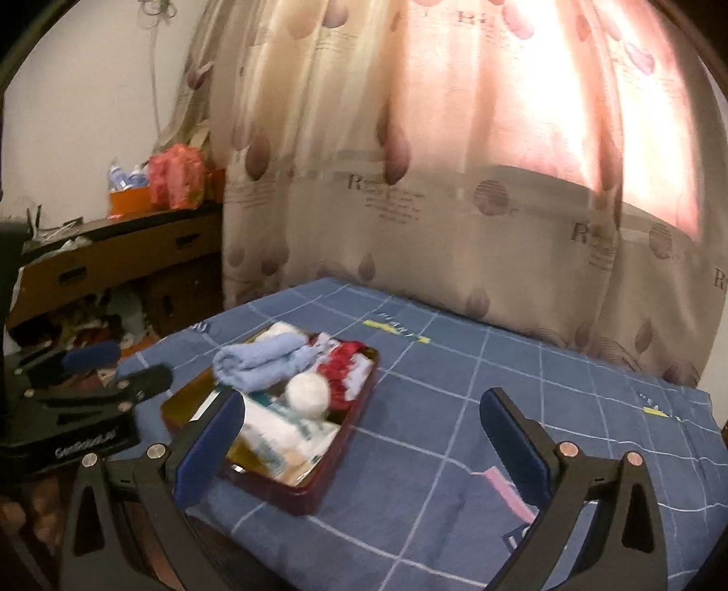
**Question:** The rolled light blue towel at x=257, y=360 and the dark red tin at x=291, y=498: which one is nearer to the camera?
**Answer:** dark red tin

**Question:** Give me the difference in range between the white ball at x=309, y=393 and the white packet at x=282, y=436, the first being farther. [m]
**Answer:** 0.033

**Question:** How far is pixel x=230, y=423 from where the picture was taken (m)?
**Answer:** 0.088

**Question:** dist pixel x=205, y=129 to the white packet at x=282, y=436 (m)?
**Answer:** 1.225

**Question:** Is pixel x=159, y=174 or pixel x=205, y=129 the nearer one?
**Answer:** pixel x=159, y=174

